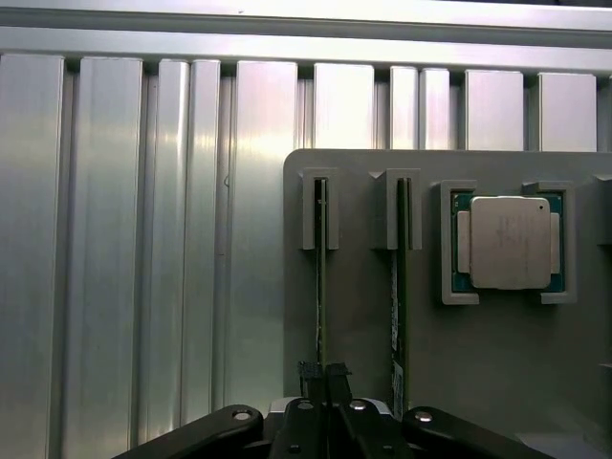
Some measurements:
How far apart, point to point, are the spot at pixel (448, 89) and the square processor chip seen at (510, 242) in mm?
86mm

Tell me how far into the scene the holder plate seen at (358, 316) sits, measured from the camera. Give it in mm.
182mm

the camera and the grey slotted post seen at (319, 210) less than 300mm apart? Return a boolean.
True

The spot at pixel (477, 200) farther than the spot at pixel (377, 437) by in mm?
86mm

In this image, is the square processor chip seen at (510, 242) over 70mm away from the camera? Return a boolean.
True

